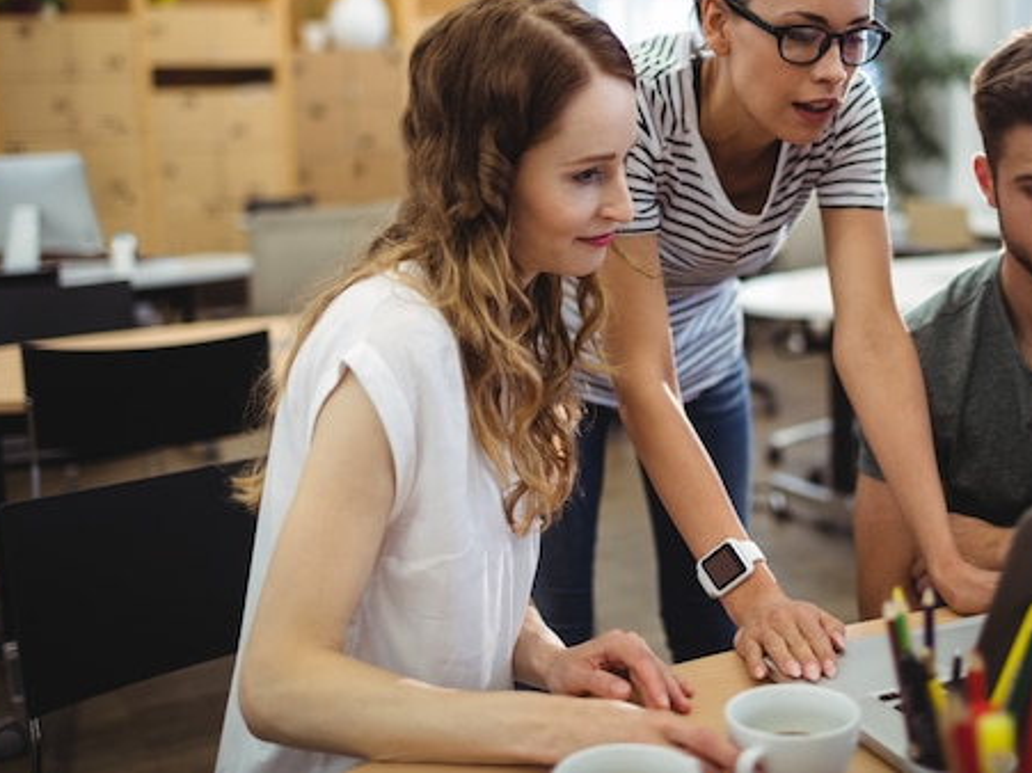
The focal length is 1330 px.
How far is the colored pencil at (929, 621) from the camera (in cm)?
89.6
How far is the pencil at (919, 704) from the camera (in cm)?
81.2
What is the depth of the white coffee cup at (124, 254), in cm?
430.5
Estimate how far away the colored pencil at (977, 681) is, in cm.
68.3
